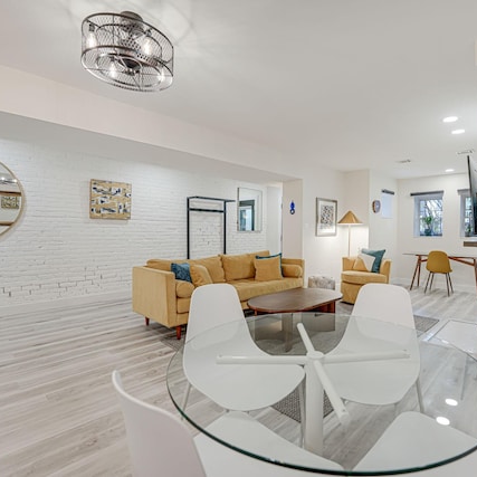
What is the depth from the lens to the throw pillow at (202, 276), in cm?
367.4
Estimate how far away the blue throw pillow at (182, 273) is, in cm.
366.2
